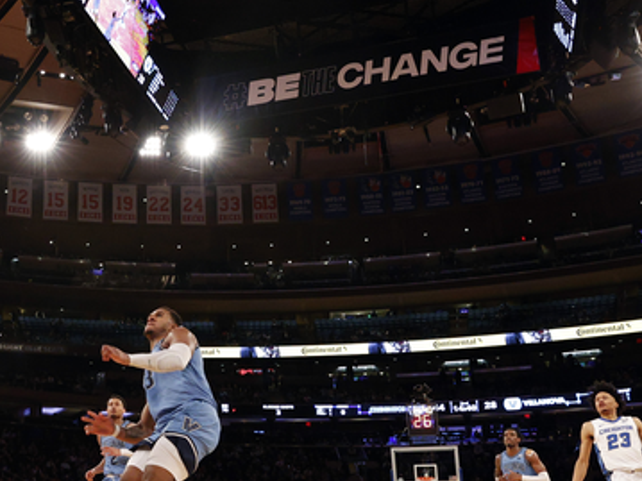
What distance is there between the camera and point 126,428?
5691mm

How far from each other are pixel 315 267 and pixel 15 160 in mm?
11109

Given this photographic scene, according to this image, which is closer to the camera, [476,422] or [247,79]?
[247,79]

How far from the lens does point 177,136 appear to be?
1275 centimetres

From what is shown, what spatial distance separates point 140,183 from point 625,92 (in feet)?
46.7

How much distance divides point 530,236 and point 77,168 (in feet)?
50.7

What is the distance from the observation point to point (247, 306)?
29.9 metres

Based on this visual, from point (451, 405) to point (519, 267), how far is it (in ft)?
16.6

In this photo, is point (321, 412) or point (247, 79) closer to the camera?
point (247, 79)

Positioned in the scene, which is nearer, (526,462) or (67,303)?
(526,462)

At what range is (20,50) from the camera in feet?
58.3

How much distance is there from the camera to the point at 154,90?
37.1 feet

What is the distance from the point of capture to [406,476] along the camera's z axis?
1983cm

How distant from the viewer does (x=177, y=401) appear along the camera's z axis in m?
5.40

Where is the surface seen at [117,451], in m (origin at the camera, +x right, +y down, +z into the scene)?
(-1.98, 2.06, 8.26)

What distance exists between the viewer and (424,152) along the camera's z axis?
89.7ft

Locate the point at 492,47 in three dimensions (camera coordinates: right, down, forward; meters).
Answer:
(1.98, -2.26, 10.67)

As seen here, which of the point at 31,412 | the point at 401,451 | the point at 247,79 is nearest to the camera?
the point at 247,79

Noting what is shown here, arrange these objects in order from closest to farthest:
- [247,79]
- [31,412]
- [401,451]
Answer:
[247,79], [401,451], [31,412]

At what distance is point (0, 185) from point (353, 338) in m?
12.6

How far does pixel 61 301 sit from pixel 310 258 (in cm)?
902

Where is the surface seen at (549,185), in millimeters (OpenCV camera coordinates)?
(6881, -1674, 27856)

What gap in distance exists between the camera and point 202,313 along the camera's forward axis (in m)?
30.6
